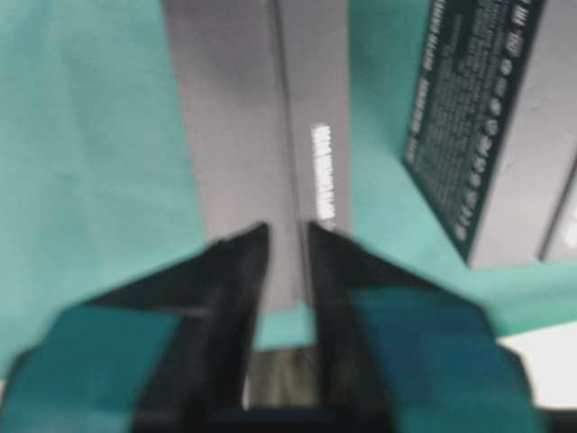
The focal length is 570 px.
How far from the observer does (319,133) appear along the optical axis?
0.635 ft

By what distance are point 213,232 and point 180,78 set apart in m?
0.06

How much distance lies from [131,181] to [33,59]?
0.244 feet

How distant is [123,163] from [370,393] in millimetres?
234

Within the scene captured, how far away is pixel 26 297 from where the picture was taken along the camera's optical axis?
1.064 ft

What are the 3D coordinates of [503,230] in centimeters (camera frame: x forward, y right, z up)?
(23.6, 9.2, -0.8)

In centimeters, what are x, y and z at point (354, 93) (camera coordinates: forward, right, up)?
(28.8, 3.7, 5.9)

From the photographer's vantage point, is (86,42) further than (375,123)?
No

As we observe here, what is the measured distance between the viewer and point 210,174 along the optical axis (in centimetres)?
19.5

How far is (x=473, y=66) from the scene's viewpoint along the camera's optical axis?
23.1 centimetres

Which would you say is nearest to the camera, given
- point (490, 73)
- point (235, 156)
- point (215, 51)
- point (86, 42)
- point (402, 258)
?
point (215, 51)

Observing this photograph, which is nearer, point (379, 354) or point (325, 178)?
point (379, 354)

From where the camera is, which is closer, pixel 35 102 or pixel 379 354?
pixel 379 354

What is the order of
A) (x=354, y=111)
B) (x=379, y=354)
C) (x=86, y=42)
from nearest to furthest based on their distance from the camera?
(x=379, y=354) < (x=86, y=42) < (x=354, y=111)

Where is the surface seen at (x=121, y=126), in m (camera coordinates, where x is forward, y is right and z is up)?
(0.277, -0.076, 0.041)

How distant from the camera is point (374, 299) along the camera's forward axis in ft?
0.32

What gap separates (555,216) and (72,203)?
0.749ft

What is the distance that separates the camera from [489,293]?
38.9 centimetres

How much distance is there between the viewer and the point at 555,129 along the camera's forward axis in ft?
0.69

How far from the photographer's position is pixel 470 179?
0.24 metres

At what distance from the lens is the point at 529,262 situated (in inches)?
9.80

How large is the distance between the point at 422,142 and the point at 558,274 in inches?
6.90

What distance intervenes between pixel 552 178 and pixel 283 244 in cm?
10.8
